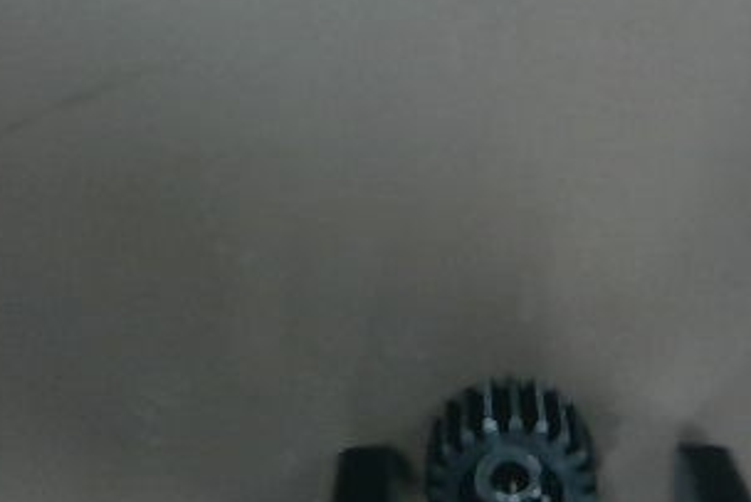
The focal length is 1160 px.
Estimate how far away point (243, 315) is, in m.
0.159
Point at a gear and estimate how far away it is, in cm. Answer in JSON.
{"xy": [512, 468], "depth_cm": 15.6}
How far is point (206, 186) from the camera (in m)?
0.152
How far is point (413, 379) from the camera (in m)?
0.162
